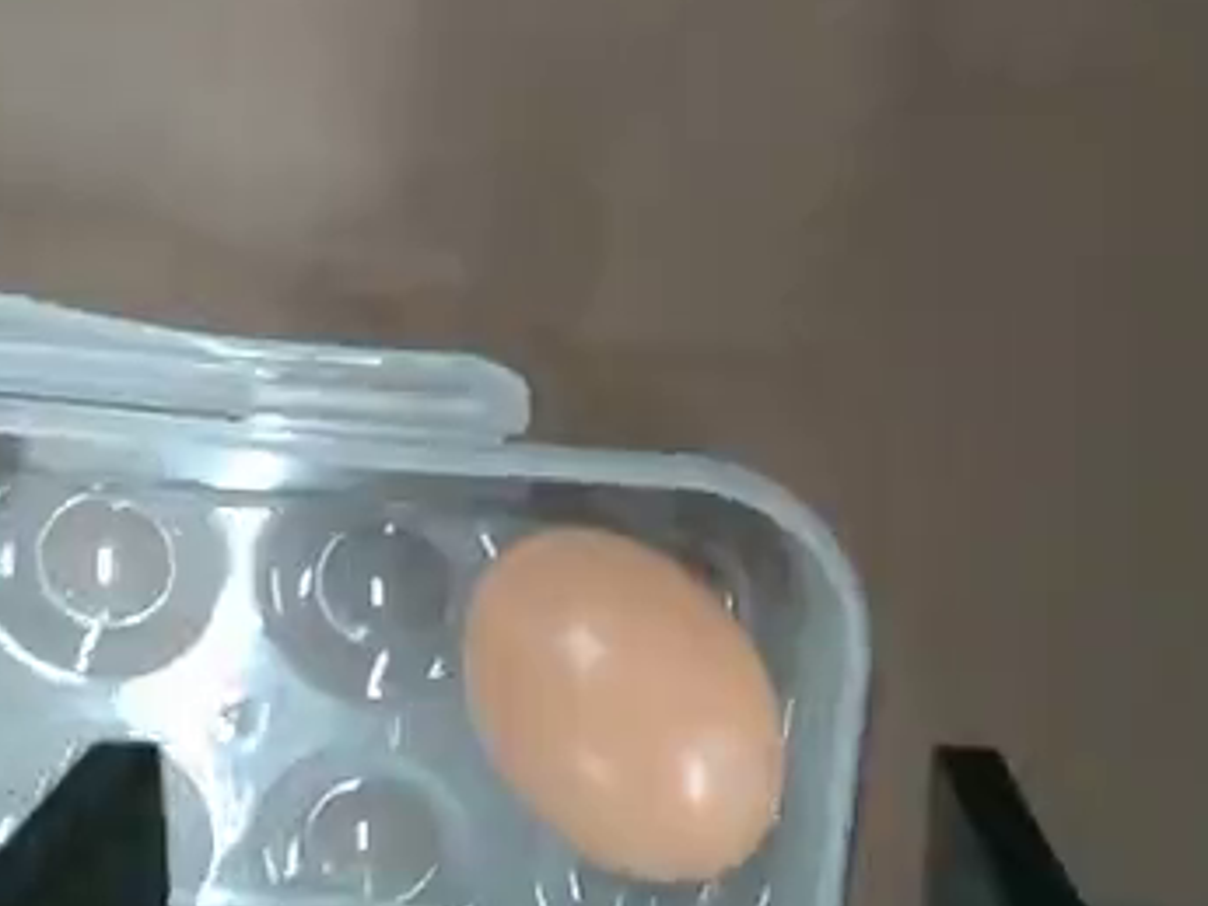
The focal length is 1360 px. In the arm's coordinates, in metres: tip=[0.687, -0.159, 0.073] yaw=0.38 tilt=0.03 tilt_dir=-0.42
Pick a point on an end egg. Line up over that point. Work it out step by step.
End egg: at (621, 701)
Going straight down, the gripper lands at: (567, 646)
Error right in the picture ~ 0.008 m
Error up in the picture ~ -0.007 m
Picture right, in the arm's axes = (cos(yaw), sin(yaw)) = (cos(0.38), sin(0.38)) = (0.929, 0.371)
Picture up, in the arm's axes = (-sin(yaw), cos(yaw)) = (-0.371, 0.929)
Move = error right * picture right + error up * picture up = 0.008 * (0.929, 0.371) + (-0.007) * (-0.371, 0.929) = (0.010, -0.004) m
New position = tip + move = (0.687, -0.159) + (0.010, -0.004) = (0.697, -0.163) m
Length of the move = sqrt(0.010**2 + (-0.004)**2) = 0.011 m
Already lined up (within 0.02 m)? 0.011 < 0.02, so yes
